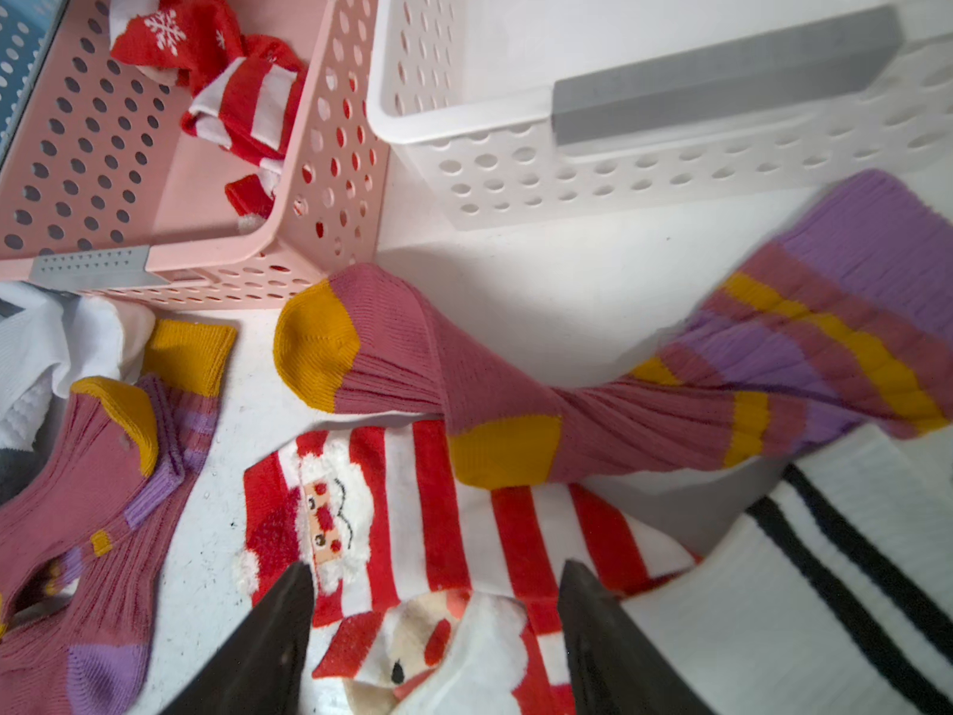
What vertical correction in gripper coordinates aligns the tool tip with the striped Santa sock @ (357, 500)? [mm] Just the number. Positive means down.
49
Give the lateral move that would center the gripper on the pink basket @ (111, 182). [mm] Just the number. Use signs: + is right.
-224
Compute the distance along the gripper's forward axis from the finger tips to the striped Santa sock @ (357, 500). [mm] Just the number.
72
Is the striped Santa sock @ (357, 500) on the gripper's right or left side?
left
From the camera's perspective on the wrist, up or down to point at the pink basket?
up
